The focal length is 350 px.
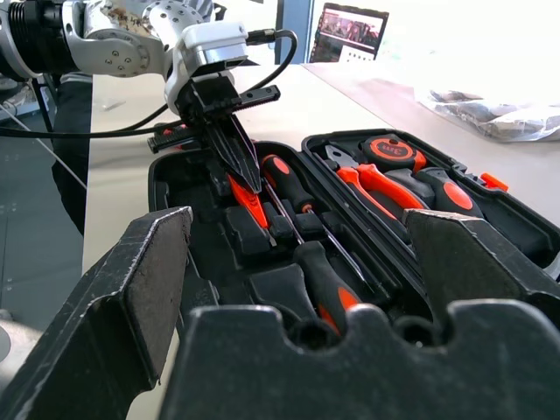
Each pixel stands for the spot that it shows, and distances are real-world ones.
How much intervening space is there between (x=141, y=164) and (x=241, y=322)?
1.055 feet

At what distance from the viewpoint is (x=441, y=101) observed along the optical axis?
552 millimetres

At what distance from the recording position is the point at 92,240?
0.836 feet

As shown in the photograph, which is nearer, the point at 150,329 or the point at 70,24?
the point at 150,329

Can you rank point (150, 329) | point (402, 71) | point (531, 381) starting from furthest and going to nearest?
1. point (402, 71)
2. point (150, 329)
3. point (531, 381)

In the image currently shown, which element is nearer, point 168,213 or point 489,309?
point 489,309

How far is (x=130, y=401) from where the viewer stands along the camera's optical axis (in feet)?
0.211

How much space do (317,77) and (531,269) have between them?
661 millimetres

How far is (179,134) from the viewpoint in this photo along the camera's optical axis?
32.1cm

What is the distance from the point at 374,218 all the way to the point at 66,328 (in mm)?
229

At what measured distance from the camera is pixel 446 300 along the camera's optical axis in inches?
3.13

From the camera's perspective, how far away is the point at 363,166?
0.325 meters

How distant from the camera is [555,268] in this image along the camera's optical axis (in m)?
0.255

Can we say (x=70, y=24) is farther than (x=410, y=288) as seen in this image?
Yes

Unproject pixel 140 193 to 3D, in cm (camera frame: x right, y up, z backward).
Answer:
(-11.6, 1.1, -30.4)

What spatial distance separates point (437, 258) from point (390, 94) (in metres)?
0.587

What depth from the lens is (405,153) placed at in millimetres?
357

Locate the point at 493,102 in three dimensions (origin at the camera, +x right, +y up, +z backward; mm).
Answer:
(322, 150, -497)

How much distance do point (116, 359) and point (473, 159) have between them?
46.7 centimetres

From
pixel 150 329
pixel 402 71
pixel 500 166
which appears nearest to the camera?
pixel 150 329

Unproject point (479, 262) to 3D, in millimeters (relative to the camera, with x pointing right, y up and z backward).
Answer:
(41, -11, -68)

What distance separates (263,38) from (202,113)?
8.0 cm

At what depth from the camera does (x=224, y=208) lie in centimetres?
28.4
